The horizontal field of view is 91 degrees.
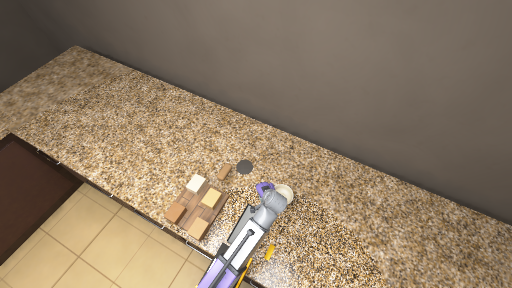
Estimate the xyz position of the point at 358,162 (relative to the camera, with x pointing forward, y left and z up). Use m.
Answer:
(1.501, -0.612, -0.110)

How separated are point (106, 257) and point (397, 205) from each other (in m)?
2.203

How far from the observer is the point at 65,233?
7.158 feet

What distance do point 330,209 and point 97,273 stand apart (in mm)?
1916

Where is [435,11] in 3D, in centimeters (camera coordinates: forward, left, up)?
(85.5, -61.1, 45.1)

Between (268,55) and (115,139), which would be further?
(115,139)

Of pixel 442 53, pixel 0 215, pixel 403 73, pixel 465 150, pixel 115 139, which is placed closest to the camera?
pixel 442 53

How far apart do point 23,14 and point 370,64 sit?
121.72 inches

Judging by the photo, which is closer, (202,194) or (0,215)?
(202,194)

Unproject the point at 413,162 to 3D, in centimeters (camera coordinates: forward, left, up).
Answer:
(141.2, -88.5, -10.4)

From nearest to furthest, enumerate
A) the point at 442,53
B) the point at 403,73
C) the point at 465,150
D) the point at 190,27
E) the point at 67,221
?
1. the point at 442,53
2. the point at 403,73
3. the point at 465,150
4. the point at 190,27
5. the point at 67,221

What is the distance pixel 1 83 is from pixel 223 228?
2.744 meters

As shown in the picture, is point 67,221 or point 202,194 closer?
point 202,194

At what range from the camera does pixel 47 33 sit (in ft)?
8.119

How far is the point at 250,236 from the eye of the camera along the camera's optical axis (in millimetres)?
887

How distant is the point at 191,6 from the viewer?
4.431 feet

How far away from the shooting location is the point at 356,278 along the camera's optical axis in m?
1.156

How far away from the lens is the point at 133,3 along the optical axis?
155.4cm

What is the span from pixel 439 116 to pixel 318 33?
660 mm

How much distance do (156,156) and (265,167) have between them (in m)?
0.665

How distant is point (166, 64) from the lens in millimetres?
1875

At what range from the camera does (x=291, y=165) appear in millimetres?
1490

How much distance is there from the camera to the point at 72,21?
2071 mm
